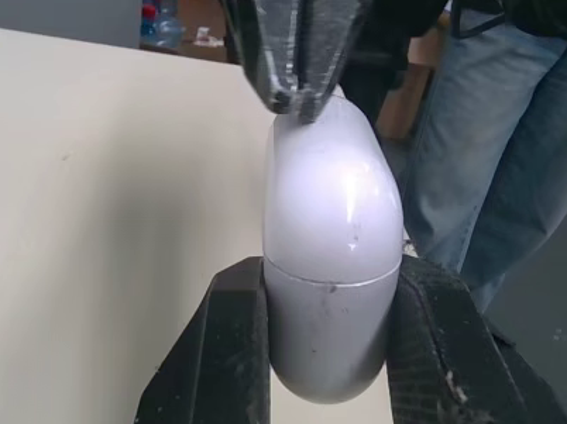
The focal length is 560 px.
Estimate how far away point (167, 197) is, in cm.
31.6
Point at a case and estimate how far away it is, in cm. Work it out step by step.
Position in the image: (332, 244)
Endpoints: (263, 247), (402, 247)
Apparent size = 402 − 263 = 139 px
Physical size ≈ 2.0 cm
Distance from the camera = focal length × physical size / apparent size = 560 × 2.0 / 139 = 8.1 cm
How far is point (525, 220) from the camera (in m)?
1.01
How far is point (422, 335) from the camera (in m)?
0.07
